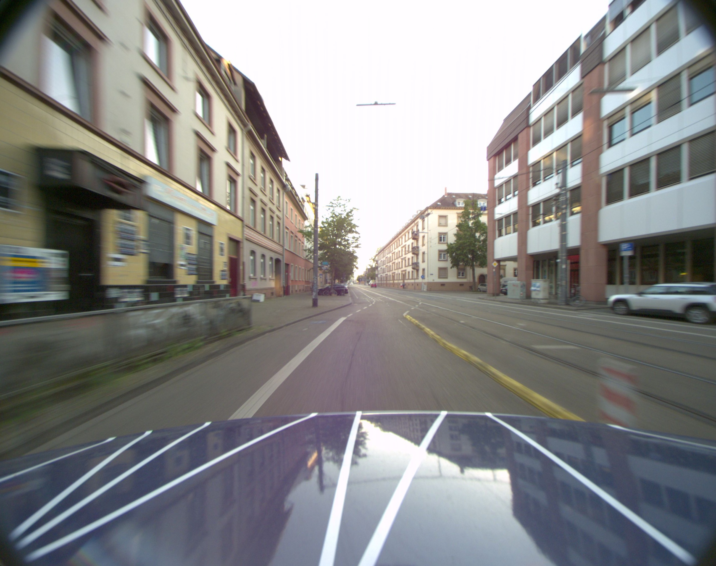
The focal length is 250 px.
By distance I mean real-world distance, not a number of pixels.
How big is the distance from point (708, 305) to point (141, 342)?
55.0ft

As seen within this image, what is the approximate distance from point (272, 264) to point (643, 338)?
22.0 meters

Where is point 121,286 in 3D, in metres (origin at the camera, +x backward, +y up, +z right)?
(-7.17, -0.03, -6.79)

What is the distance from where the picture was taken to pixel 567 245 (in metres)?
15.6

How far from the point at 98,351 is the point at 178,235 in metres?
7.42

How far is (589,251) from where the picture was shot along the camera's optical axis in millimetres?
15698

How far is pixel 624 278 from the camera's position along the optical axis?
2029cm

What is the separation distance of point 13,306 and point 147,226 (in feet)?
14.4

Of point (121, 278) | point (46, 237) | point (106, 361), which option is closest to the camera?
point (106, 361)

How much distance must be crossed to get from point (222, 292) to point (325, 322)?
595cm

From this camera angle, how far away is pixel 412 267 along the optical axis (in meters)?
58.1

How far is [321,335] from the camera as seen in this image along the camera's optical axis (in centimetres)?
815

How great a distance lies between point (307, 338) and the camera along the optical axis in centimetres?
765

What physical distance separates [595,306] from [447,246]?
1249 inches

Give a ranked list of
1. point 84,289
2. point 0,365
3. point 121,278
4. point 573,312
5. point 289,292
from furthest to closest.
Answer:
point 289,292 → point 573,312 → point 121,278 → point 84,289 → point 0,365

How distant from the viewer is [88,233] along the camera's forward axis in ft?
20.8

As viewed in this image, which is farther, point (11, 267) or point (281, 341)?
point (281, 341)

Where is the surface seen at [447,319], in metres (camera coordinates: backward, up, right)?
(-10.74, -1.44, 3.75)

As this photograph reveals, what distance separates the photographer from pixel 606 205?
592 inches

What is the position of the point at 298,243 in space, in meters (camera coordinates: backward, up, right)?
(-33.34, 5.57, -8.05)

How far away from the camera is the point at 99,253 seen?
21.4 feet

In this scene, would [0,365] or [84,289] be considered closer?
[0,365]

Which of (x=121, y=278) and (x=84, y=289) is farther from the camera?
(x=121, y=278)
